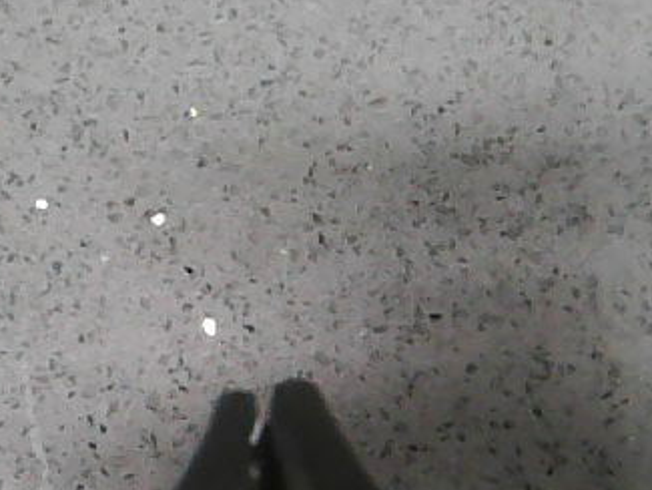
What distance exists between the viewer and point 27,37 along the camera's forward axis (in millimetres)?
238

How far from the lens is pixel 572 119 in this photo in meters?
0.253

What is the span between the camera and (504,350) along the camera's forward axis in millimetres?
241

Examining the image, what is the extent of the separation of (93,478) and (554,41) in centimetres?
15.6

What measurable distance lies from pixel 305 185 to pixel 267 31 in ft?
0.134

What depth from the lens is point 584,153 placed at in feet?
0.825

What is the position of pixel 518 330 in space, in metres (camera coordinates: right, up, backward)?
(0.046, -0.020, -0.243)

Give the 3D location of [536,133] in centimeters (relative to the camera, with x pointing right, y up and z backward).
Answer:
(5.3, 2.8, -25.1)

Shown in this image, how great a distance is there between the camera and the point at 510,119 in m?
0.251

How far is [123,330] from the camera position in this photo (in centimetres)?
23.1

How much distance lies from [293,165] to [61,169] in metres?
0.057

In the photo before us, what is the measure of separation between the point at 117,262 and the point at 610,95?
131 millimetres

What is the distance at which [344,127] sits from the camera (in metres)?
0.245

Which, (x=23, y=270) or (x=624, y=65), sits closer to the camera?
(x=23, y=270)

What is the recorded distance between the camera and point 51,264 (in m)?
0.231

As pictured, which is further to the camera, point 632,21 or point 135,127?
point 632,21

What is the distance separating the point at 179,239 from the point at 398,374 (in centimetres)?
6.1

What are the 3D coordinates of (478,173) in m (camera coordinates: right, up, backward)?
(0.038, 0.018, -0.247)

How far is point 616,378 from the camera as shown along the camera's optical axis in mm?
244

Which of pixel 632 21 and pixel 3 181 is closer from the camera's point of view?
pixel 3 181

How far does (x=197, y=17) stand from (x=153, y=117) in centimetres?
2.8
